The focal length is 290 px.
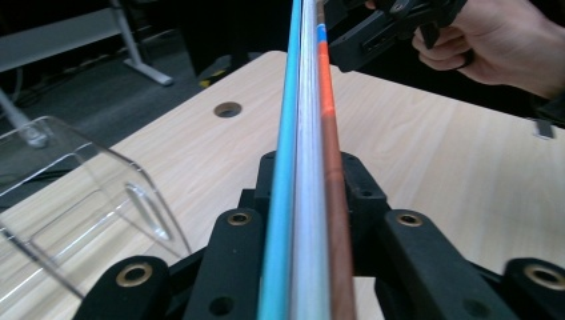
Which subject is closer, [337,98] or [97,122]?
[337,98]

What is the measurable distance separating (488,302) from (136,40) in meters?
2.240

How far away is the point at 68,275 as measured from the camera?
11.76 inches

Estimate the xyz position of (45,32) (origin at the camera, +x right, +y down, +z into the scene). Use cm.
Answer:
(-128.8, -69.3, 156.2)

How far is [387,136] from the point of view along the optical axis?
1.468ft

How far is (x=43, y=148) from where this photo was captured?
0.266 meters

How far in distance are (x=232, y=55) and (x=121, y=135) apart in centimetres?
71.6

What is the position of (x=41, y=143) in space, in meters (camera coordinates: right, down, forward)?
(-0.222, -0.015, 0.264)

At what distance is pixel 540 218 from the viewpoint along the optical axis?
1.103ft

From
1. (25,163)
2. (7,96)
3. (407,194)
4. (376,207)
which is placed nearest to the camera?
(376,207)

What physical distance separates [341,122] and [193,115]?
253mm

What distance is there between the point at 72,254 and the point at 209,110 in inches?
11.53

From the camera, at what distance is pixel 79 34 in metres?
1.683

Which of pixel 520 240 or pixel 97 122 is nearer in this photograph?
pixel 520 240

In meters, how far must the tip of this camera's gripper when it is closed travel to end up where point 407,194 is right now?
0.295

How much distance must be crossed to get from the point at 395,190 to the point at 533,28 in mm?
214

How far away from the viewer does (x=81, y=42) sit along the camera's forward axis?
171.0cm

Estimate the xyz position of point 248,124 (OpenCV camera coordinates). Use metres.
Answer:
(-0.056, -0.058, 0.478)

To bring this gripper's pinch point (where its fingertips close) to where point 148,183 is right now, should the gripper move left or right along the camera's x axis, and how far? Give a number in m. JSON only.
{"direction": "left", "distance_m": 0.107}

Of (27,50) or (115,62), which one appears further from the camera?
(115,62)

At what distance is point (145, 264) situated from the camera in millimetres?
63

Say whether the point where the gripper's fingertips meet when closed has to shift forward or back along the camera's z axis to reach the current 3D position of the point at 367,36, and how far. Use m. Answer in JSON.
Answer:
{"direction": "forward", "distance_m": 0.076}

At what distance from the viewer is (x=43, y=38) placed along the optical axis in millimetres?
1564

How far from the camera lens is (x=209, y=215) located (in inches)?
13.82

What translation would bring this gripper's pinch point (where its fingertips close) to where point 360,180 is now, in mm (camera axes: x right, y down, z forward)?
(14, -1, -26)

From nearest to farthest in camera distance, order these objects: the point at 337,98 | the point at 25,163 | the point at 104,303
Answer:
the point at 104,303 < the point at 25,163 < the point at 337,98

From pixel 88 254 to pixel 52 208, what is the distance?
0.326ft
